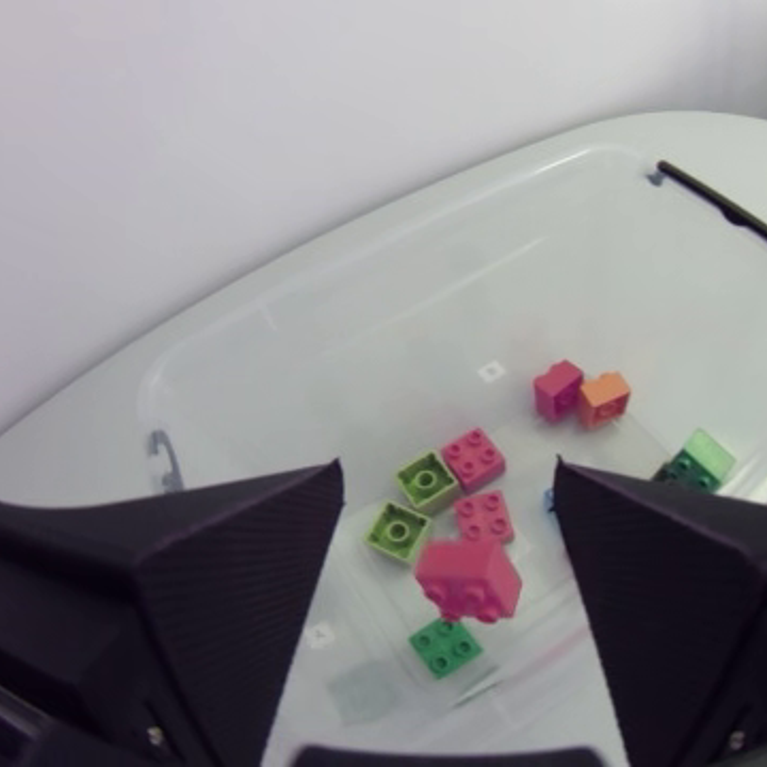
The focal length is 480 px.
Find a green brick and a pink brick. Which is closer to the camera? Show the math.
Green brick: pixel (446, 646), depth ≈ 23.8 cm
Pink brick: pixel (474, 459), depth ≈ 30.8 cm
Comparison: 23.8 < 30.8
Closer: green brick
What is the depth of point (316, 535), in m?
0.089
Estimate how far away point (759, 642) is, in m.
0.037
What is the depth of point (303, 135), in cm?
44.6
